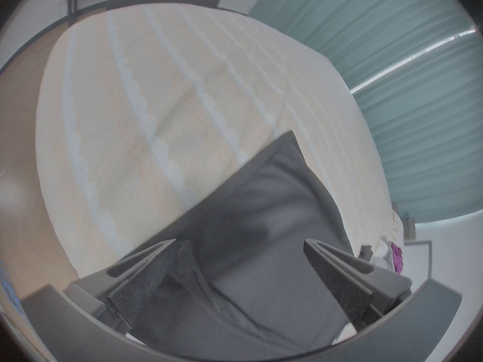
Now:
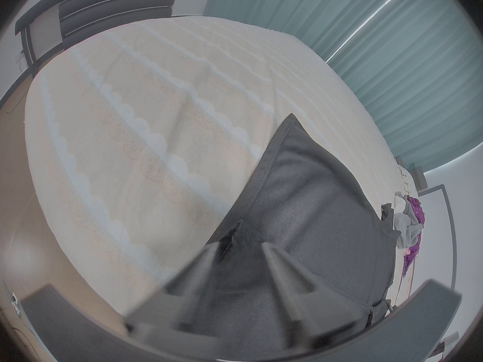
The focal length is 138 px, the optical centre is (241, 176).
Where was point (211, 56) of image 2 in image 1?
[233, 54]
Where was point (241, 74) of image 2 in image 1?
[255, 80]
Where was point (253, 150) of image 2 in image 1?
[238, 155]
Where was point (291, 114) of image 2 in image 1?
[290, 131]
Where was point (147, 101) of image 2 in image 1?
[154, 83]
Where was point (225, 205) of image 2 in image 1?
[193, 199]
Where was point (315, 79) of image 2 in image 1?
[332, 104]
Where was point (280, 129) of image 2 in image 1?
[273, 143]
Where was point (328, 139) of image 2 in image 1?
[324, 166]
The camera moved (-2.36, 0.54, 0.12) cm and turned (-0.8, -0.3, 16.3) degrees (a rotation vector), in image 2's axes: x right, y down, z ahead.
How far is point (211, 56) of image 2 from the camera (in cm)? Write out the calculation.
Same point in image 1: (233, 54)
Lens distortion: too large to triangulate
Depth by eye ≈ 20.1 cm
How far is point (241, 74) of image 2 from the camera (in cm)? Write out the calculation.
Same point in image 1: (255, 80)
Lens distortion: too large to triangulate
Depth by eye ≈ 20.9 cm
